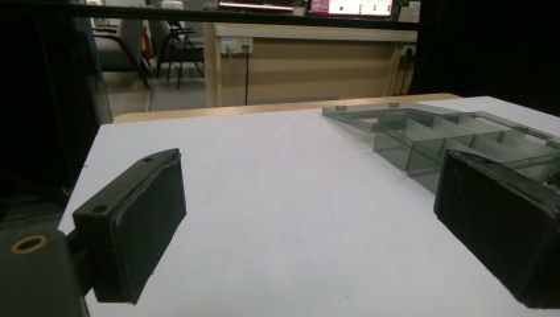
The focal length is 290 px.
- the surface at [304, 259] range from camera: 21.1 centimeters
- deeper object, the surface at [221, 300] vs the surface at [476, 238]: the surface at [221, 300]
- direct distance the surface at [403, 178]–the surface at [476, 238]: 25.1 centimeters
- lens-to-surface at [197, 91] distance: 266.7 centimeters
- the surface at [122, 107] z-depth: 224.5 centimeters
